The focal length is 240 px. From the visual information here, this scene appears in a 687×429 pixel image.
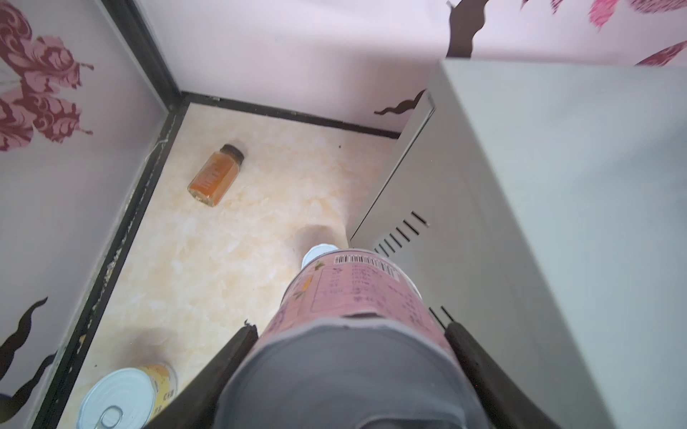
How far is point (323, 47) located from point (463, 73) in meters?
0.379

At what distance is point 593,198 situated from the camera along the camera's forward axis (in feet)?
0.450

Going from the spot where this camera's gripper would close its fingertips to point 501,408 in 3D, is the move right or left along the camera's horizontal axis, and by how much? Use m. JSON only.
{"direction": "right", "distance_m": 0.039}

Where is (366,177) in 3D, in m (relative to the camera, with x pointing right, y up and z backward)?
(0.042, 0.055, -0.530)

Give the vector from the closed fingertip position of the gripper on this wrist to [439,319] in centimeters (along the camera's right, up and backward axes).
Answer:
(7.6, -3.8, -10.3)

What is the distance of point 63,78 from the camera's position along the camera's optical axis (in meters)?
0.328

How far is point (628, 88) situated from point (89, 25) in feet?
2.125

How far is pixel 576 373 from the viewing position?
102mm

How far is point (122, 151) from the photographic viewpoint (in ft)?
1.420

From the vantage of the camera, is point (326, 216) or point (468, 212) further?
point (326, 216)

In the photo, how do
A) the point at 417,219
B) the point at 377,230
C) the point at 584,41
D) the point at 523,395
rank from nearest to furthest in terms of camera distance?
1. the point at 523,395
2. the point at 417,219
3. the point at 377,230
4. the point at 584,41

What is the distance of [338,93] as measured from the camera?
0.543 m

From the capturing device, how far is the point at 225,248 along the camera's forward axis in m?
0.417

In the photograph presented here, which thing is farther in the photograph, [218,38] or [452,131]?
[218,38]

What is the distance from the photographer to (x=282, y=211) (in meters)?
0.463

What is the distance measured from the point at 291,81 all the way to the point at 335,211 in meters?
0.281

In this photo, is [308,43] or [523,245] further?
[308,43]

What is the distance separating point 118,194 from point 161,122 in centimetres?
17.3

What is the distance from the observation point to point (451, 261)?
0.571ft

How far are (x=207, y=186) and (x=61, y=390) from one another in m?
0.303

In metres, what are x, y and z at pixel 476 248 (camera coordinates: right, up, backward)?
(0.079, -0.026, -0.148)

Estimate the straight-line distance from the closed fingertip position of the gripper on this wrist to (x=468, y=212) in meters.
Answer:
0.106

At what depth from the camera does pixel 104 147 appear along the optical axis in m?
0.399

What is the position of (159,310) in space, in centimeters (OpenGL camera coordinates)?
(-28.6, -15.1, -36.6)

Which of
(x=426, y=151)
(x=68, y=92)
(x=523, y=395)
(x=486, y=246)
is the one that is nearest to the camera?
(x=523, y=395)

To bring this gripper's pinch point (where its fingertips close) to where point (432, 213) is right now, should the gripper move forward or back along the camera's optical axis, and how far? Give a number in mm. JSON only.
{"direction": "forward", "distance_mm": 97}

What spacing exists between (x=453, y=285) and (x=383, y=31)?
0.433 metres
